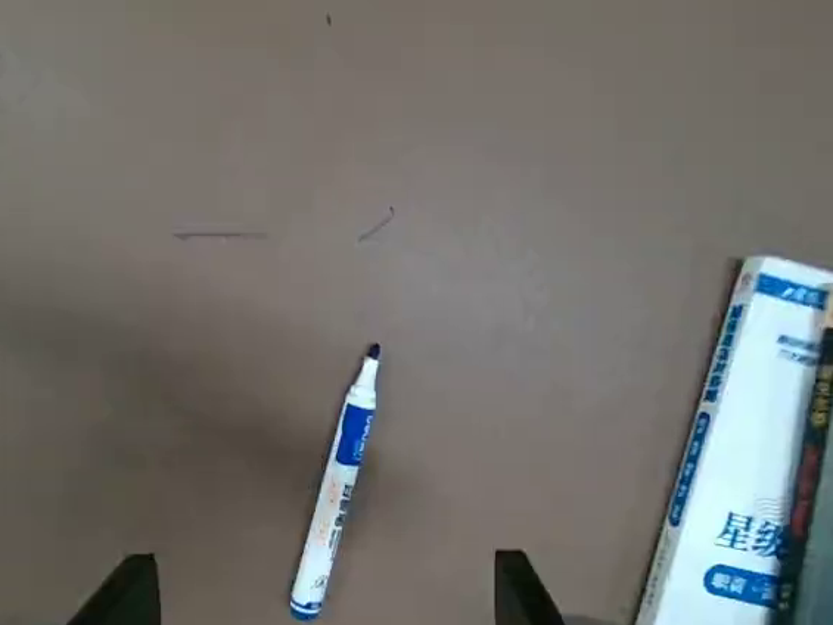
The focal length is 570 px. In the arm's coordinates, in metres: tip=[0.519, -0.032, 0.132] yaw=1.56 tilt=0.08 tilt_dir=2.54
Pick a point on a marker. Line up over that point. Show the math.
Marker: pixel (356, 419)
Going straight down, the gripper lands at: (335, 460)
Gap right in the picture ≈ 0.009 m
Gap up in the picture ≈ 0.019 m
Picture right, in the arm's axes = (cos(yaw), sin(yaw)) = (cos(1.56), sin(1.56)) = (0.011, 1.000)
Picture up, in the arm's axes = (-sin(yaw), cos(yaw)) = (-1.000, 0.011)
Move = gap right · picture right + gap up · picture up = 0.009 · (0.011, 1.000) + 0.019 · (-1.000, 0.011) = (-0.019, 0.009) m
New position = tip + move = (0.519, -0.032) + (-0.019, 0.009) = (0.500, -0.023) m
Distance to move = √((-0.019)² + 0.009²) = 0.021 m
Lined up already (within 0.02 m)? 0.021 ≥ 0.02, so no
